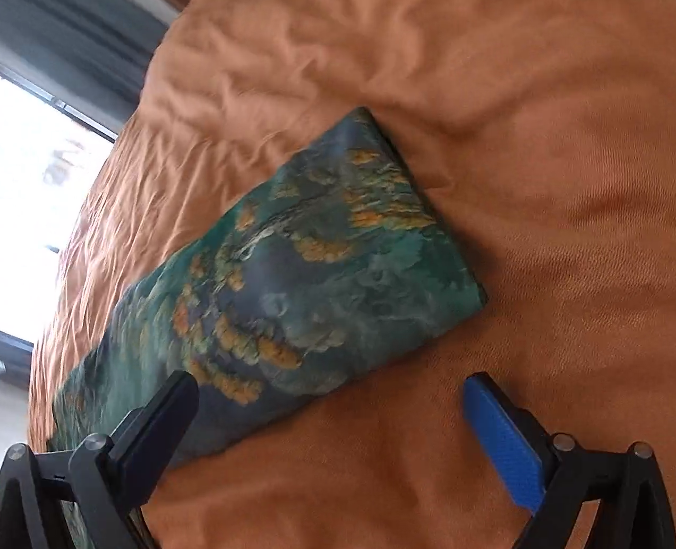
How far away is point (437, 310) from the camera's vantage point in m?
0.113

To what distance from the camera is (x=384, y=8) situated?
8.11 inches

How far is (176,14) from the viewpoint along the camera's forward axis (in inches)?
53.29

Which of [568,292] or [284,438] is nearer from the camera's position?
[568,292]

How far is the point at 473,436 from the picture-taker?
10.1 centimetres

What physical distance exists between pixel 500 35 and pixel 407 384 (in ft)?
0.644

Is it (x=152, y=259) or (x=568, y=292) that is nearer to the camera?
(x=568, y=292)

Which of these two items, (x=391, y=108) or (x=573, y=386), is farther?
(x=391, y=108)

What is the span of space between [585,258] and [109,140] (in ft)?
8.597

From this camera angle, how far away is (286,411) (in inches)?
5.58

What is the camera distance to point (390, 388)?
127mm

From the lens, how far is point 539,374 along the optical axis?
9.5cm

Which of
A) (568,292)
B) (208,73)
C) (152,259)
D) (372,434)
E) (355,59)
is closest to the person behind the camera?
(568,292)

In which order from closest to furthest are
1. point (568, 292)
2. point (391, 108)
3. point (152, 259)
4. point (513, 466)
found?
point (513, 466) < point (568, 292) < point (391, 108) < point (152, 259)

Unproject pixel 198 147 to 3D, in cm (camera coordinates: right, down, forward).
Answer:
(-16.6, -15.2, 34.7)

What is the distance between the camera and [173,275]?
204 mm

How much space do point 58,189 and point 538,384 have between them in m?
2.919

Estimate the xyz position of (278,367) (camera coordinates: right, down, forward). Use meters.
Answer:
(-0.025, 0.040, 0.136)

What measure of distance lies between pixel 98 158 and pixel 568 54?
2.822 m

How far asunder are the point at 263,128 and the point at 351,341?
21.4 centimetres

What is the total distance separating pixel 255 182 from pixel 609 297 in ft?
0.748

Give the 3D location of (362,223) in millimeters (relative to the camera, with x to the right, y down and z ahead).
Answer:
(11, -22, 139)

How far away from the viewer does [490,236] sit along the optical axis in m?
0.123
